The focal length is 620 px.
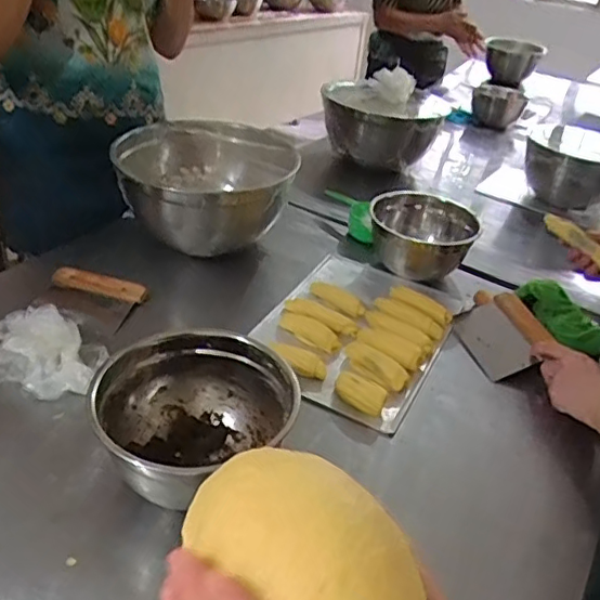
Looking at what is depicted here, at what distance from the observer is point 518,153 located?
73.61 inches

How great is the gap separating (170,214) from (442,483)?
558 millimetres

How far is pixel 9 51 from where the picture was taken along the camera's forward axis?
0.98 metres

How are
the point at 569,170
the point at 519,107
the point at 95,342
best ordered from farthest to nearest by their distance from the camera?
the point at 519,107 → the point at 569,170 → the point at 95,342

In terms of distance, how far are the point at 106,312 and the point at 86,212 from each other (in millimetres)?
329

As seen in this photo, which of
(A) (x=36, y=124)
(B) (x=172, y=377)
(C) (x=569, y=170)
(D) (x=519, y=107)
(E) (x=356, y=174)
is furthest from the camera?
(D) (x=519, y=107)

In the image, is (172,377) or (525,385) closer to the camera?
(172,377)

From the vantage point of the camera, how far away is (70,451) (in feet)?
2.33

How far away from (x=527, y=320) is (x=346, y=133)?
2.077 ft

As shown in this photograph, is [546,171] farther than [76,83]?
Yes

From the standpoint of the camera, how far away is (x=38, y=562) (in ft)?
1.90

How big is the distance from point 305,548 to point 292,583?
0.50 inches

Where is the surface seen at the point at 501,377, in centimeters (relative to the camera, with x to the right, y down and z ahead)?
(28.5, 10.9, 87.1)

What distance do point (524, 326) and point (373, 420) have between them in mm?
311

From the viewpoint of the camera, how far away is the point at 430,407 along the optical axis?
80.5 cm

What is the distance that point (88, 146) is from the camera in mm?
1121

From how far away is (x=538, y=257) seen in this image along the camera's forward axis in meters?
1.22

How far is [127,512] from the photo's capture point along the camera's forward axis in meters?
0.64

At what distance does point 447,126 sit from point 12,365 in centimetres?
152.4

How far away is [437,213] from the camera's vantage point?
1.09 metres

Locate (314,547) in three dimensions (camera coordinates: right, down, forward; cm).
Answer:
(0.5, 9.1, 22.8)

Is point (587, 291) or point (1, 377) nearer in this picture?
point (1, 377)

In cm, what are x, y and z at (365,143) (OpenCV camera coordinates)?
(14.6, -34.9, 137.6)
